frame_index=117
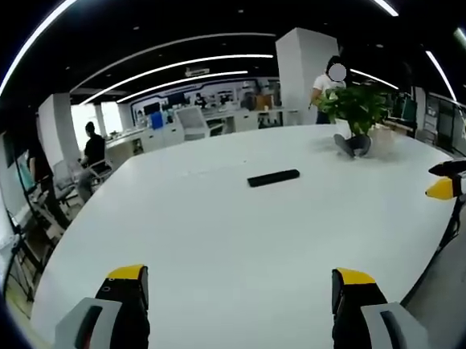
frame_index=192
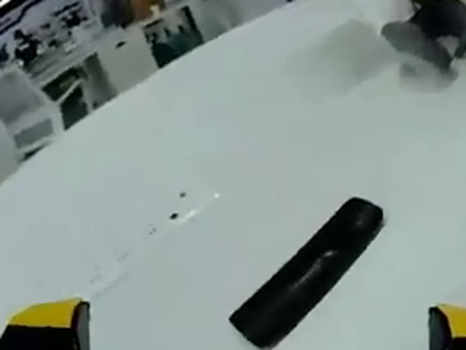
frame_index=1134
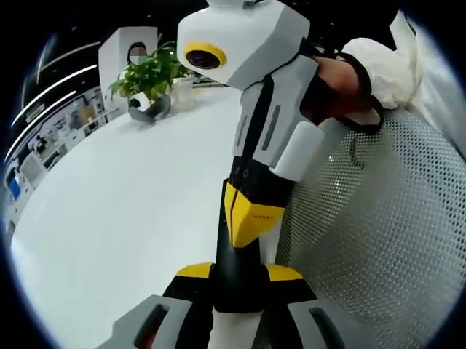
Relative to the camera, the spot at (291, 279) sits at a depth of 3.0 inches.
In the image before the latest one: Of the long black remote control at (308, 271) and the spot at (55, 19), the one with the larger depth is the spot at (55, 19).
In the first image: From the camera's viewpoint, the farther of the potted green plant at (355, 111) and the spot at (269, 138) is the spot at (269, 138).
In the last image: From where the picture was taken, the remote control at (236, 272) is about 3.9 inches away.
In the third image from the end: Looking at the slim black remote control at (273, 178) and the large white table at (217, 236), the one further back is the slim black remote control.
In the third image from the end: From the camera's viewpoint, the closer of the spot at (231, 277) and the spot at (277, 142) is the spot at (231, 277).
